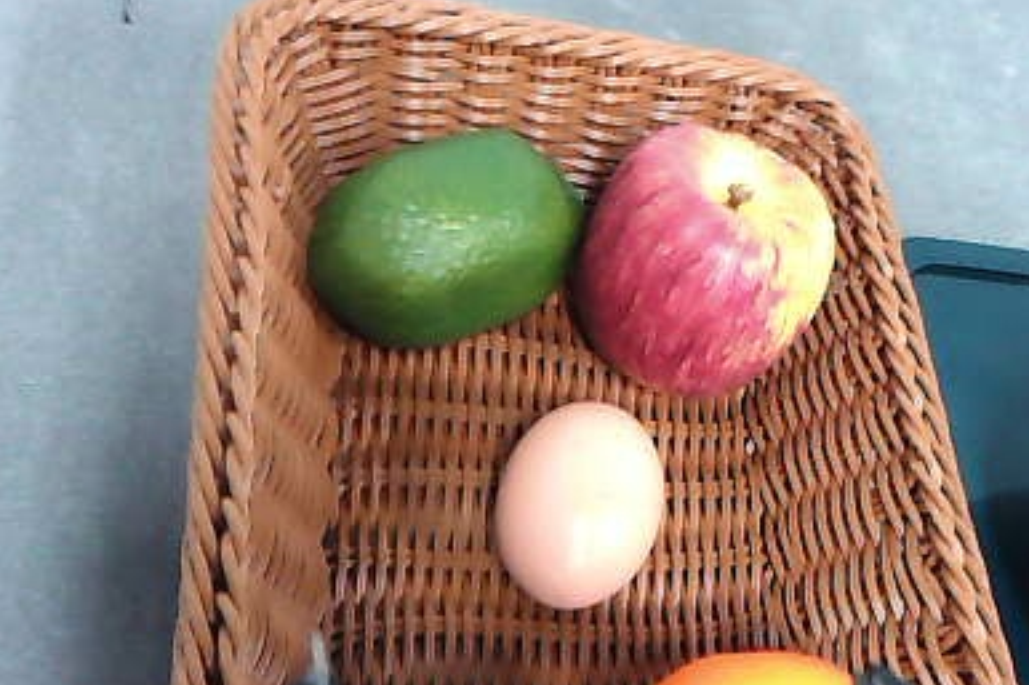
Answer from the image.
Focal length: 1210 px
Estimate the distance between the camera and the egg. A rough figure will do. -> Judging by eye, the egg is 0.31m from the camera.
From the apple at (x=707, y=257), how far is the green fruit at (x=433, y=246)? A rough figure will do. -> The estimated distance from the green fruit at (x=433, y=246) to the apple at (x=707, y=257) is 0.07m.
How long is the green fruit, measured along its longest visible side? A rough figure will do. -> The overall length of the green fruit works out to 0.08m.
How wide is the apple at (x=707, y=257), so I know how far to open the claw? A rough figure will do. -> A grasp on the apple at (x=707, y=257) requires a jaw opening of about 0.07m.
